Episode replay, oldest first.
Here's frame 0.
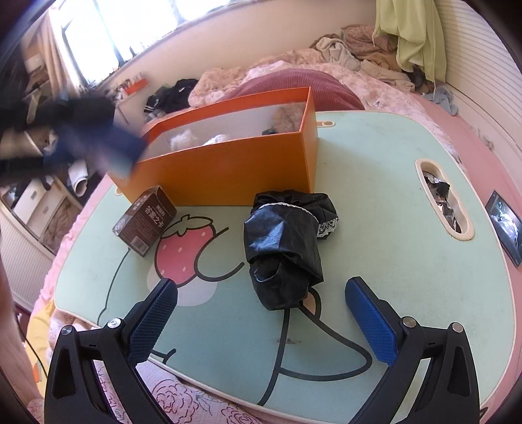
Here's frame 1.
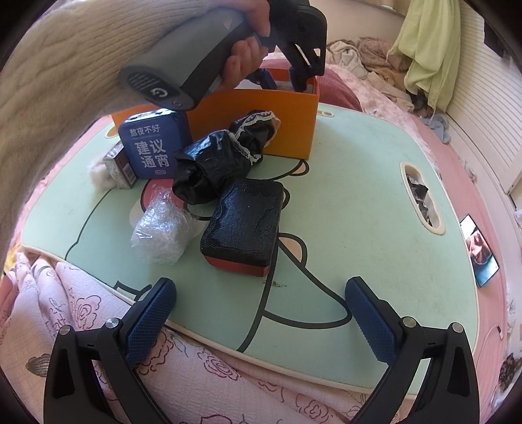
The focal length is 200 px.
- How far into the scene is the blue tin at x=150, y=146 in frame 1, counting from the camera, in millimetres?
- The blue tin at x=150, y=146 in frame 1 is at a depth of 142 millimeters.
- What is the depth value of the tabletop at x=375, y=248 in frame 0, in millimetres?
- The image puts the tabletop at x=375, y=248 in frame 0 at a depth of 124 millimeters.
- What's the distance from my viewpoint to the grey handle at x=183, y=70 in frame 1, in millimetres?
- Judging by eye, the grey handle at x=183, y=70 in frame 1 is 56 millimeters from the camera.
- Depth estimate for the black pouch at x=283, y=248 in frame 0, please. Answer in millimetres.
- Looking through the camera, the black pouch at x=283, y=248 in frame 0 is about 93 millimeters away.
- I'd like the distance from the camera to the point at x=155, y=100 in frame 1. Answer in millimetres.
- Relative to the camera, the point at x=155, y=100 in frame 1 sits at a depth of 65 millimeters.
